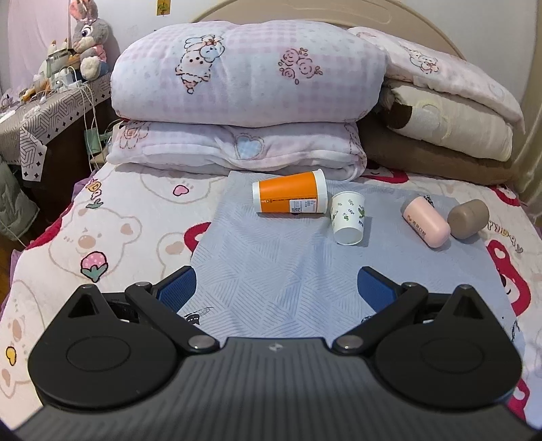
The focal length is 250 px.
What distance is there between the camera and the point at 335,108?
479 millimetres

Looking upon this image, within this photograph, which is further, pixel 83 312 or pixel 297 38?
pixel 297 38

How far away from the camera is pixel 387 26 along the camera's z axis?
70.7cm

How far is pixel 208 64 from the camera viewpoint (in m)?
0.430

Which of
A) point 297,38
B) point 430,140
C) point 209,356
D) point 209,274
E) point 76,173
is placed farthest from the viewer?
point 76,173

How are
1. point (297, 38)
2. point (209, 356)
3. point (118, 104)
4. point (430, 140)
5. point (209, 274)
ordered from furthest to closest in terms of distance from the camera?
point (430, 140)
point (118, 104)
point (297, 38)
point (209, 274)
point (209, 356)

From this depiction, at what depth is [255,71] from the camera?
433mm

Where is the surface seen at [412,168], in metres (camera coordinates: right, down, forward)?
(0.396, -0.119, 0.640)

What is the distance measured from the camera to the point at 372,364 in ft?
0.166

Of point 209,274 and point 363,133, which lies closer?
point 209,274

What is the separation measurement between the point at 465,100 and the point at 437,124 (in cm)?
14.8

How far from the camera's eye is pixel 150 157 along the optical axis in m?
0.532

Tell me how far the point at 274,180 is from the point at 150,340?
0.422 m

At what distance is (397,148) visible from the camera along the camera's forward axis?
613 mm

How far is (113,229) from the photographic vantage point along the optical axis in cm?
44.4

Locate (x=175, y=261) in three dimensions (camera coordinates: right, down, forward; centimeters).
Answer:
(-17.3, 9.0, 41.3)

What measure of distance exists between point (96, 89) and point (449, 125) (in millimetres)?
1406

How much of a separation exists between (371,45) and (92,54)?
116.2 centimetres

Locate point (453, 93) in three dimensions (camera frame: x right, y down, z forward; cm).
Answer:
(49.2, -31.8, 50.8)

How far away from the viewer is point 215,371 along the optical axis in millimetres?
49

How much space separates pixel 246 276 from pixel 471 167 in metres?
0.730

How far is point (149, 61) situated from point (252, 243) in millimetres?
435

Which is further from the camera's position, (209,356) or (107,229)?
(107,229)
